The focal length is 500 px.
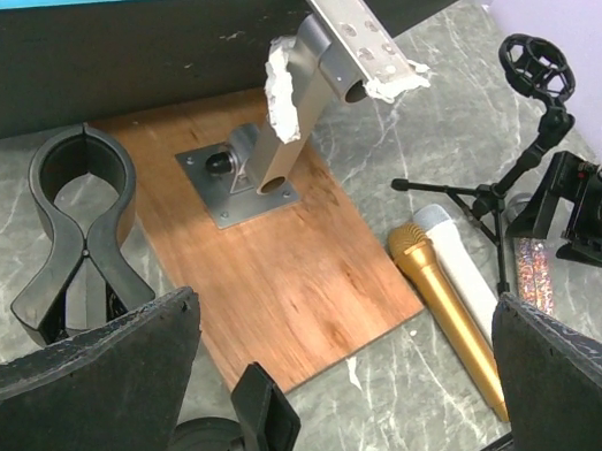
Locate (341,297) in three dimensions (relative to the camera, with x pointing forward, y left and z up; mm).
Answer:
(507, -42, -74)

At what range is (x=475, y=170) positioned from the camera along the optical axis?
27.27 inches

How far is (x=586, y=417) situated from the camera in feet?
0.26

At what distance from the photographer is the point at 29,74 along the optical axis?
350 mm

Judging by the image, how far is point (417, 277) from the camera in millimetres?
529

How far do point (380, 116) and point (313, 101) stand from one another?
0.33 metres

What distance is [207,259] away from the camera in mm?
492

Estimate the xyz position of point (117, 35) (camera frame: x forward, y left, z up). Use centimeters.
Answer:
(32.8, 11.2, 11.8)

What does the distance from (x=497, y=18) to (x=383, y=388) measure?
831mm

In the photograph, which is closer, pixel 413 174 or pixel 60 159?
pixel 60 159

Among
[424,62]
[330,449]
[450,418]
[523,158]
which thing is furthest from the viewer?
[424,62]

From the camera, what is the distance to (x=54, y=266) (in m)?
0.22

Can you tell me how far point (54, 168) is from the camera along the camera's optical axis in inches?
9.94

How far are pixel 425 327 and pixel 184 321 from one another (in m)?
0.43

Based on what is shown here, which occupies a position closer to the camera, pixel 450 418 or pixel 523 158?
pixel 450 418

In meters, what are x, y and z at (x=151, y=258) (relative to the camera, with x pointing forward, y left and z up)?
(0.486, 0.138, -0.031)

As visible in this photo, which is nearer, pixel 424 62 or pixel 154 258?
pixel 154 258

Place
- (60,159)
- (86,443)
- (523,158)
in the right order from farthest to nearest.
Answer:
(523,158)
(60,159)
(86,443)

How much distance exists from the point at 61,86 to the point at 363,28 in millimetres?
233

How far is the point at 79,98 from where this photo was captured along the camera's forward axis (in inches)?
17.41

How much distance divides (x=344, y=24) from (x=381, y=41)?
2.6cm

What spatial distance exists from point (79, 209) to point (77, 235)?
294 millimetres

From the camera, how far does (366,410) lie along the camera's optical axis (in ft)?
1.52
